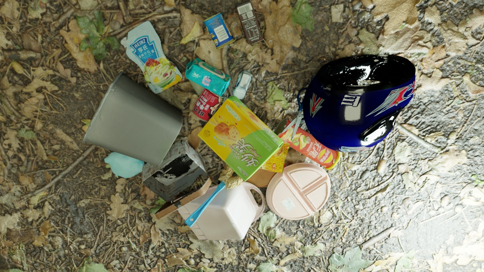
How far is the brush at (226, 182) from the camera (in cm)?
107.8
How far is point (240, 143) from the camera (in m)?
1.00
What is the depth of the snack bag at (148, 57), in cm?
100.6
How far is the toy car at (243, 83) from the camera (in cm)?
104.5
